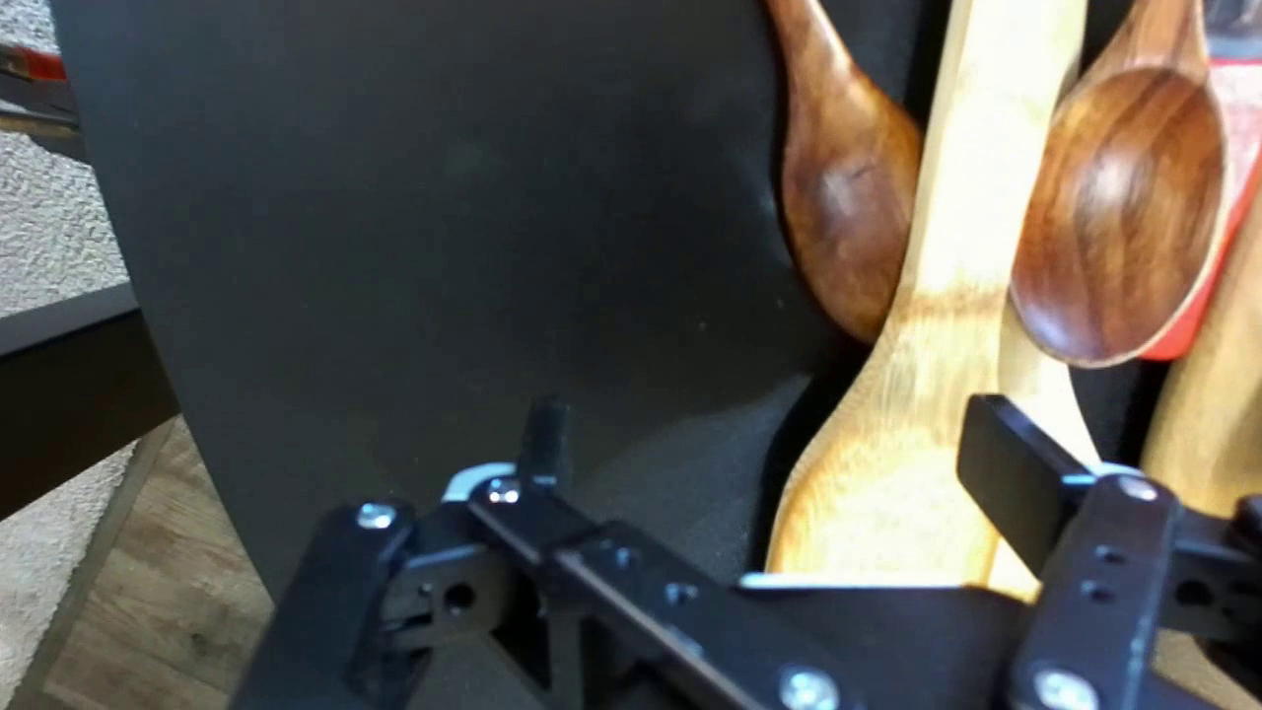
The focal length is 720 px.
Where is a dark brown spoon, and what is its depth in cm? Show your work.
Pixel: (852, 197)
Edge pixels: (780, 175), (919, 165)
Apparent span = √((919 − 780)² + (175 − 165)²) = 139 px
True span ≈ 3.1 cm
Distance from the camera = focal length × true span ÷ apparent span = 720 × 3.1 ÷ 139 = 16.1 cm
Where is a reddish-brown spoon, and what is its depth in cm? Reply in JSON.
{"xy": [1125, 218], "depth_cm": 15.4}
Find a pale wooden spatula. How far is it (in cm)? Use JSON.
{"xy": [916, 444], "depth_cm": 17.6}
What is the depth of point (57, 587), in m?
1.096
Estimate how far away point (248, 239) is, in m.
0.183
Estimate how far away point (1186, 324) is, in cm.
17.2
